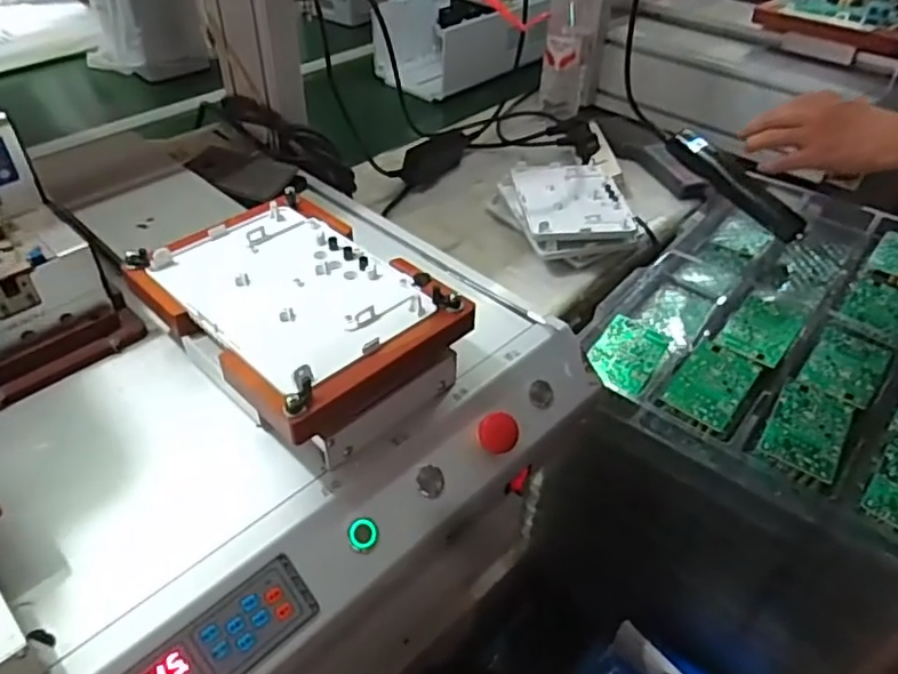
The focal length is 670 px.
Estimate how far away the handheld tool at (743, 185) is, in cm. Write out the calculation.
Edge pixels: (670, 134), (801, 236)
Physical size across the view ~ 20.8 cm
Apparent size = sqrt((801 - 670)**2 + (236 - 134)**2) = 166 px
Depth = focal length * physical size / apparent size = 670 * 20.8 / 166 = 84.0 cm
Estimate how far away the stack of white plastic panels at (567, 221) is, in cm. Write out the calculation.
Edge pixels: (494, 214), (634, 214)
Physical size across the view ~ 18.8 cm
Apparent size = 634 - 494 = 140 px
Depth = focal length * physical size / apparent size = 670 * 18.8 / 140 = 90.0 cm
